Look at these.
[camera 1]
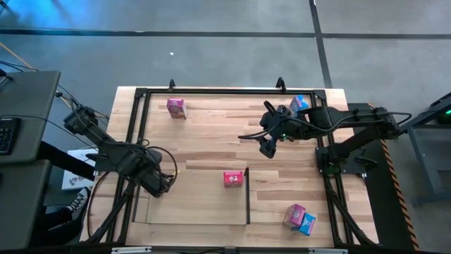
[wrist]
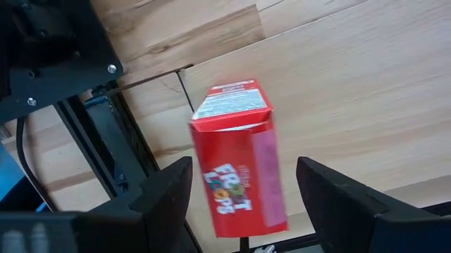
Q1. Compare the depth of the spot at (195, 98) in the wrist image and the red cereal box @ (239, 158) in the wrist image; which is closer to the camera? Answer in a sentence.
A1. Measured from the camera, the closer of the spot at (195, 98) in the wrist image and the red cereal box @ (239, 158) in the wrist image is the red cereal box @ (239, 158) in the wrist image.

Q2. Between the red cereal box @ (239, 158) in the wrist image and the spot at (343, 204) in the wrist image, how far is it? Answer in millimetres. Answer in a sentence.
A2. In the real scene, the spot at (343, 204) in the wrist image and the red cereal box @ (239, 158) in the wrist image are separated by 47 mm, point to point.

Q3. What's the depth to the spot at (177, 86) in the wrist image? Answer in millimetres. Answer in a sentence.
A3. The spot at (177, 86) in the wrist image has a depth from the camera of 273 mm.

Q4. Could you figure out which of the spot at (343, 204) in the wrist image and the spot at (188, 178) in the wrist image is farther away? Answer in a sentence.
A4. Between the spot at (343, 204) in the wrist image and the spot at (188, 178) in the wrist image, the greater distance from the camera belongs to the spot at (188, 178) in the wrist image.

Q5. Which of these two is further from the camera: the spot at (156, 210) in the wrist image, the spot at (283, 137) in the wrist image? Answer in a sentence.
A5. Of the spot at (156, 210) in the wrist image and the spot at (283, 137) in the wrist image, the one sitting further away is the spot at (283, 137) in the wrist image.

